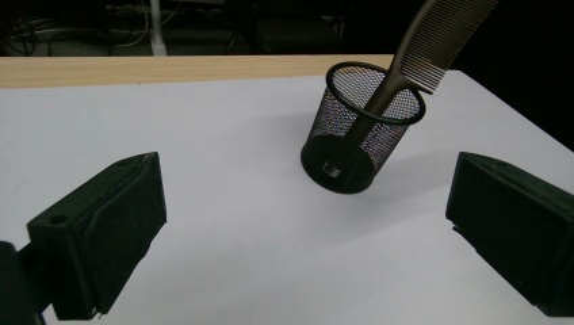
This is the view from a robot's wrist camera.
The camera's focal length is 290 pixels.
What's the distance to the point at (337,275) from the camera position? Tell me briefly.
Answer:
The camera sees the point at (337,275) at a depth of 236 mm.
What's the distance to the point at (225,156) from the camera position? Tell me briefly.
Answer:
The camera sees the point at (225,156) at a depth of 297 mm.
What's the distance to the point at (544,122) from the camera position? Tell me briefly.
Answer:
The camera sees the point at (544,122) at a depth of 711 mm.
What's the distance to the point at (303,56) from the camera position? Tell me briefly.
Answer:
The camera sees the point at (303,56) at a depth of 532 mm.
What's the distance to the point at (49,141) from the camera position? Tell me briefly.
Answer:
The camera sees the point at (49,141) at a depth of 260 mm.
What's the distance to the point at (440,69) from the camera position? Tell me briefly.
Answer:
The camera sees the point at (440,69) at a depth of 259 mm.
